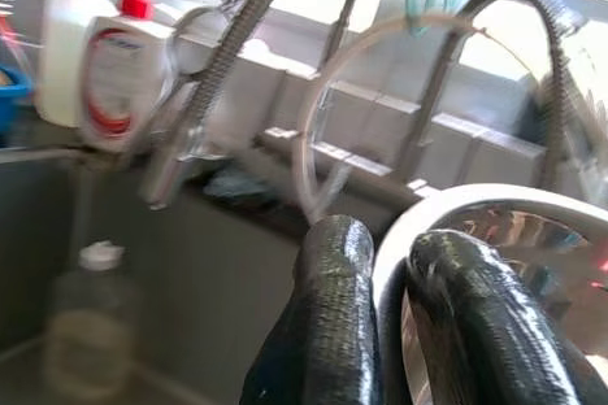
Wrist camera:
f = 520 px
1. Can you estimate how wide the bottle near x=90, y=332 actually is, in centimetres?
7.9 centimetres.
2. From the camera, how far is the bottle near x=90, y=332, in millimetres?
525 millimetres.
